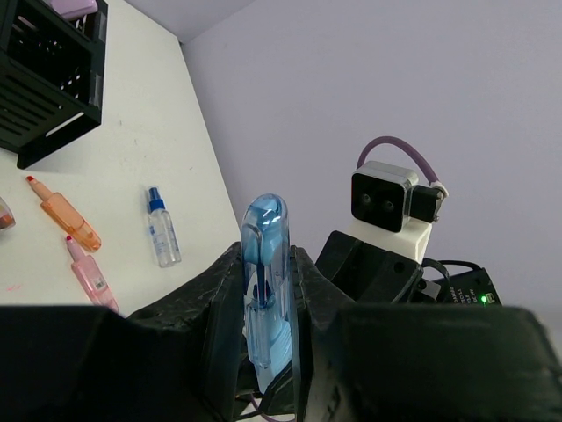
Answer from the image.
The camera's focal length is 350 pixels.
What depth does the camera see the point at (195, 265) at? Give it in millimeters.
About 625 mm.
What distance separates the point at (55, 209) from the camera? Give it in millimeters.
400 mm from the camera.
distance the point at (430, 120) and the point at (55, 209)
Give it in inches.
Just about 26.6 in.
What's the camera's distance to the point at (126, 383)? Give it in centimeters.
Roughly 3.0 cm.
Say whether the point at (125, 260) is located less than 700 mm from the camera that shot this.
Yes
